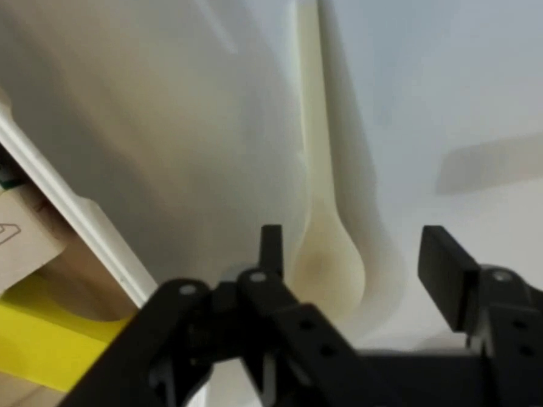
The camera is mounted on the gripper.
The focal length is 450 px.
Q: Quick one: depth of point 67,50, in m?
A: That's 0.187 meters.
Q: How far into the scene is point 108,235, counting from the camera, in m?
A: 0.161 meters from the camera.
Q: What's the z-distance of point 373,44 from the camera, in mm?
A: It's 198 millimeters away.
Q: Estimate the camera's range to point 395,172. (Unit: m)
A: It's 0.213 meters away.
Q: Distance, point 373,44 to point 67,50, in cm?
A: Best guess: 13.1 centimeters.
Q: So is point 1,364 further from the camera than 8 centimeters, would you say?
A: yes
